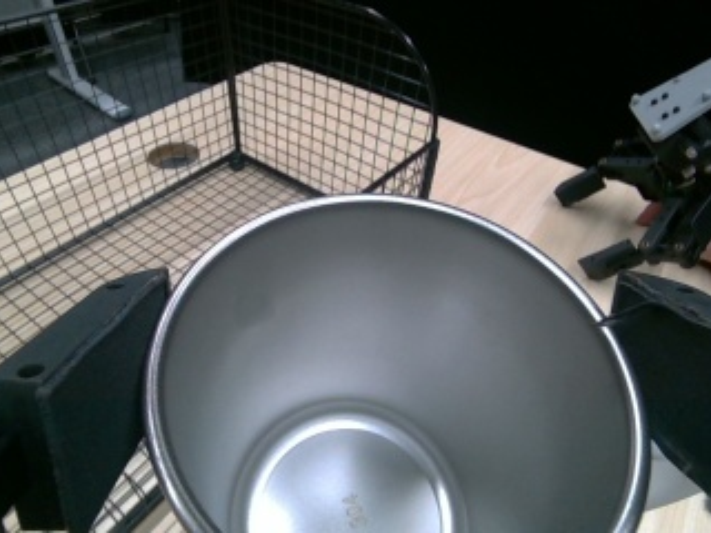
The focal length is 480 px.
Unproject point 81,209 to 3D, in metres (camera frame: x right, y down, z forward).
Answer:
(-0.230, -0.047, 0.399)

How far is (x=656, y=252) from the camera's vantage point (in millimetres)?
344

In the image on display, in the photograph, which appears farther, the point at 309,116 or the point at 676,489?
the point at 309,116

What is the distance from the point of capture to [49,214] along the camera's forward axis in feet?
1.302

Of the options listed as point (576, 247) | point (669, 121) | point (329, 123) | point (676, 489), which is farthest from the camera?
point (329, 123)

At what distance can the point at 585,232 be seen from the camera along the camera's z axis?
432mm

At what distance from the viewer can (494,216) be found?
0.437 m

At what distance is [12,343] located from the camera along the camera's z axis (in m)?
0.305

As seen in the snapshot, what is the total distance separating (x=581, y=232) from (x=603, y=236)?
0.064ft

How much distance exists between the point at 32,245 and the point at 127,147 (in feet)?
0.468

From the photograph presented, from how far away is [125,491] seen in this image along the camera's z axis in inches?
9.47

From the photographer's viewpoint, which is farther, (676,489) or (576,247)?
(576,247)

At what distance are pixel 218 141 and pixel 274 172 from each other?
8.5 centimetres

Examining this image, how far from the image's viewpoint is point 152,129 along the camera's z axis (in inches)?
19.86

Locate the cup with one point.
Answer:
[367,367]

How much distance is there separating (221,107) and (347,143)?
0.163 metres

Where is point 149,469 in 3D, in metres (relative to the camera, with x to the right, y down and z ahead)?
(-0.108, 0.107, 0.250)

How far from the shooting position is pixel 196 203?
41.8 cm
